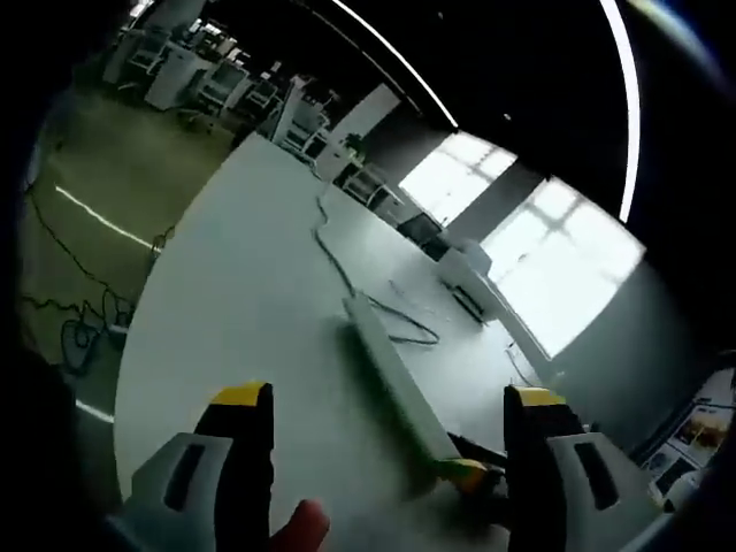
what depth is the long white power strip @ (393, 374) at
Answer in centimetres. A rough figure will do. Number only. 22
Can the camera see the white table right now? yes
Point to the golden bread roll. not found
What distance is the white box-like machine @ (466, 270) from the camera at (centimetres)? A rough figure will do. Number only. 113
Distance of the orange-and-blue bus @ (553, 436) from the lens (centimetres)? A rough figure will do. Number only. no orange-and-blue bus visible
